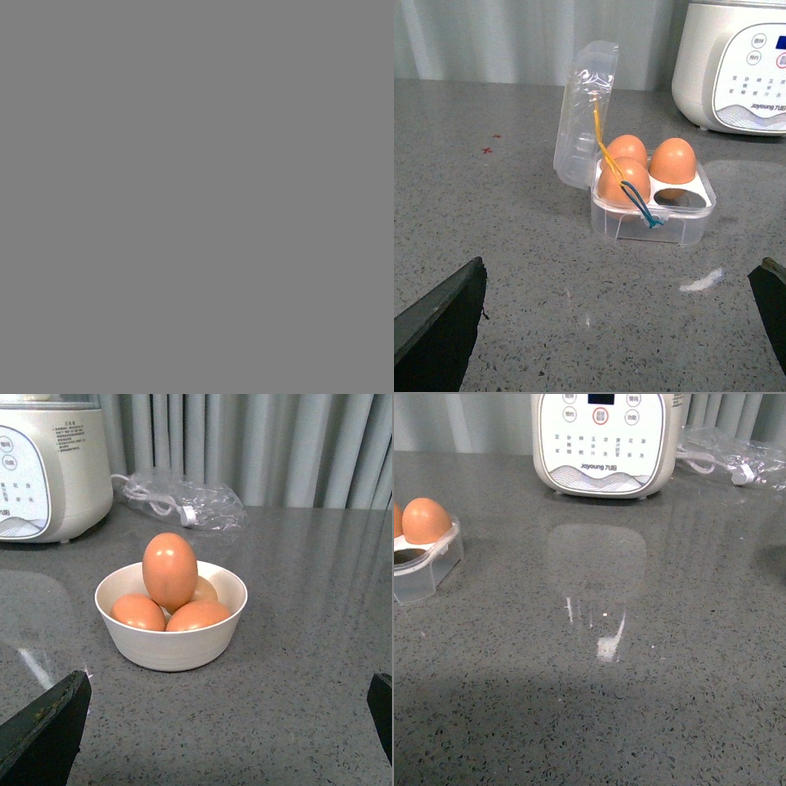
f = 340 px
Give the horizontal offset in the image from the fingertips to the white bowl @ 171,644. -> left 25 mm
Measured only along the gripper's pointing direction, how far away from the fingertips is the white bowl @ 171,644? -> 109 mm
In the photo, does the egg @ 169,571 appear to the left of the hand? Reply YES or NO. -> YES
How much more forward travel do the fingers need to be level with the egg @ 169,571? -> 156 mm
